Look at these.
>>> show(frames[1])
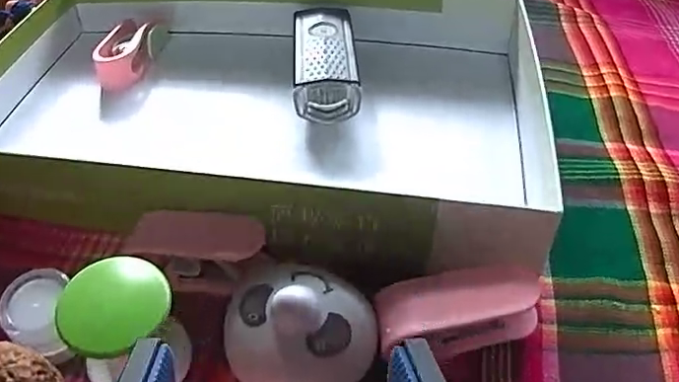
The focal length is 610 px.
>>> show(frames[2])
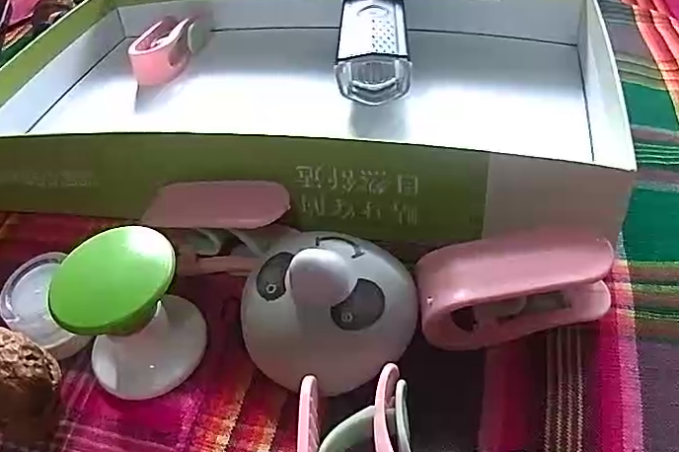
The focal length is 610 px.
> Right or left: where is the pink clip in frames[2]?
right
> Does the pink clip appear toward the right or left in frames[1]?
left
